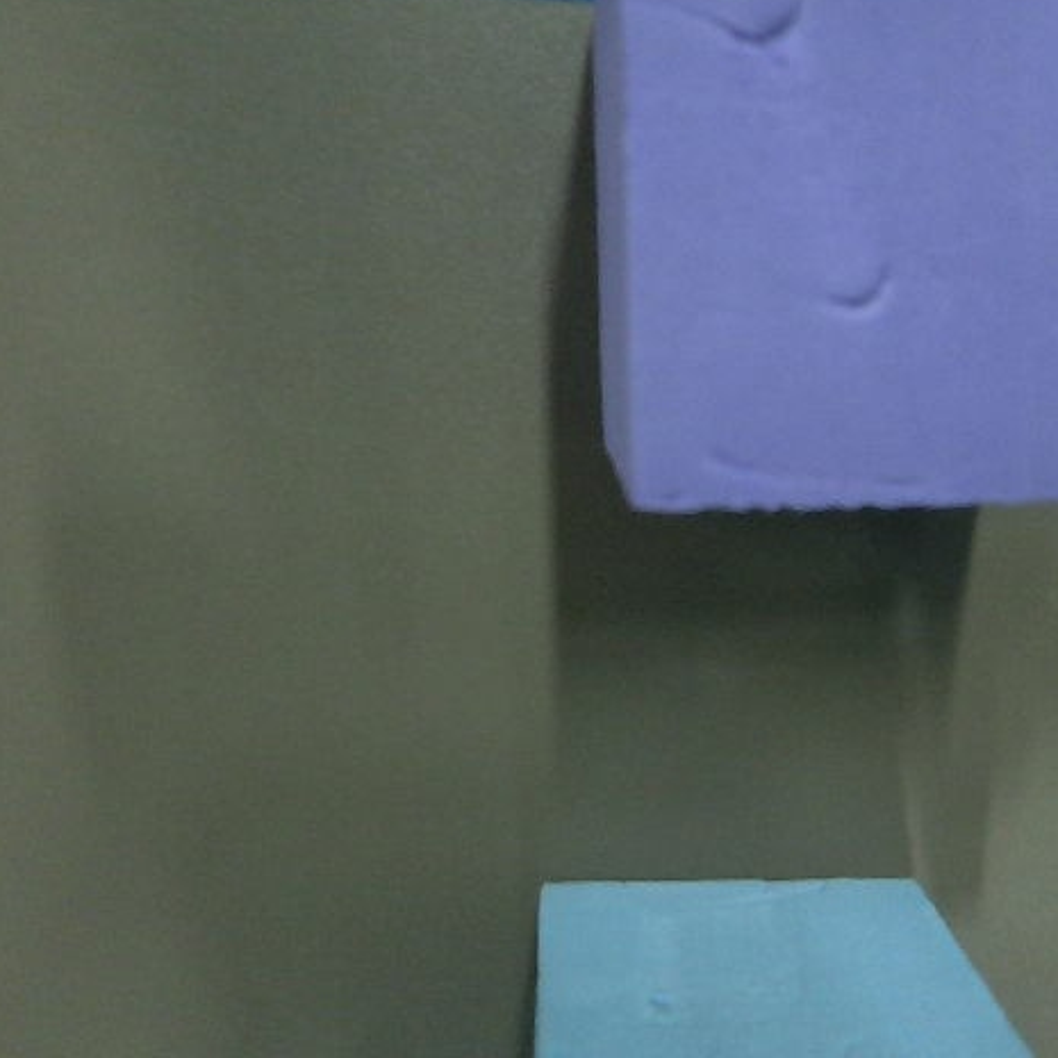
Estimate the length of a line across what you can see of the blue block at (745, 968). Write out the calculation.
Real size ≈ 6.0 cm
Edge pixels: (538, 968), (974, 968)
Size in the image = 974 − 538 = 436 px
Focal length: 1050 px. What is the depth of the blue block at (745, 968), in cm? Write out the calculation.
Depth = focal length × real size ÷ size in the image = 1050 × 6.0 ÷ 436 = 14.4 cm
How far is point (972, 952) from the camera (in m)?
0.177
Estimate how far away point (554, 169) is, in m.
0.150
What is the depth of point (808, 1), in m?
0.092
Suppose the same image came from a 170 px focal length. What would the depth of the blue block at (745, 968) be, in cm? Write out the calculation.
Depth = focal length × real size ÷ size in the image = 170 × 6.0 ÷ 436 = 2.3 cm
